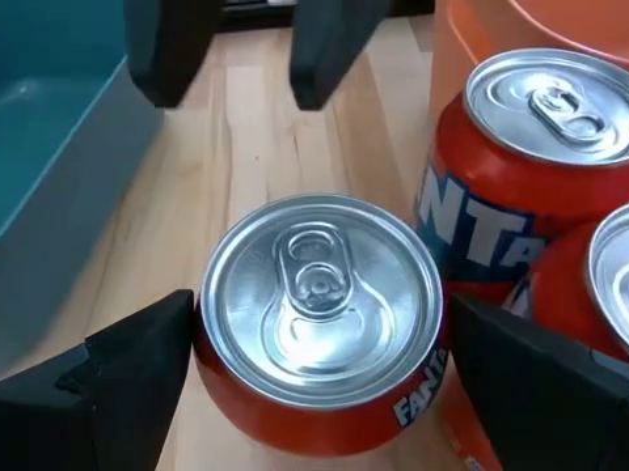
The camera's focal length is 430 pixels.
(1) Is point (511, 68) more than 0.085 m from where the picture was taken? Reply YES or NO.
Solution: YES
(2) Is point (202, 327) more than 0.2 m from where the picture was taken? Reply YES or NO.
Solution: NO
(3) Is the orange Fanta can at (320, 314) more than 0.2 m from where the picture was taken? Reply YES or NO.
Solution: NO
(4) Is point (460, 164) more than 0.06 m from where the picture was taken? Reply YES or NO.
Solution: YES
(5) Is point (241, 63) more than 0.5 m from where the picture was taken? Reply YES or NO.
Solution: NO
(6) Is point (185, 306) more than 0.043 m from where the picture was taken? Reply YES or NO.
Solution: YES
